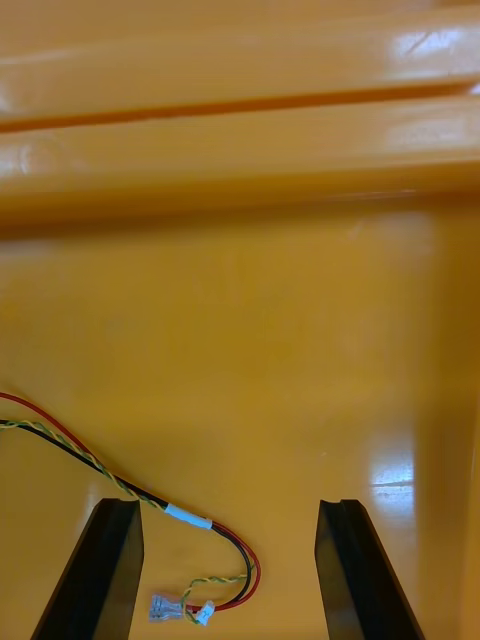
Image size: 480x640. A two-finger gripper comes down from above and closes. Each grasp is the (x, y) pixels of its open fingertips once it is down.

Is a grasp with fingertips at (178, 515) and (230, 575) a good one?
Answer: No

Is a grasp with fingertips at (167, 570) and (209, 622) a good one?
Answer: Yes

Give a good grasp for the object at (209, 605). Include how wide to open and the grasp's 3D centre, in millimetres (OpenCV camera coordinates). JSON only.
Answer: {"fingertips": [[157, 612], [244, 569]], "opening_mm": 54, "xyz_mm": [-16, 140, 201]}

